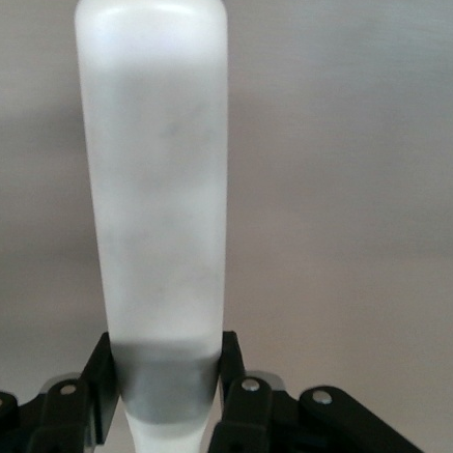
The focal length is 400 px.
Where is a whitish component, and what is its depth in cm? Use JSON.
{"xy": [152, 32], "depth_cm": 9.5}
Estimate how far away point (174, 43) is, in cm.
9.6
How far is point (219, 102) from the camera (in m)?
0.111
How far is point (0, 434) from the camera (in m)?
0.102
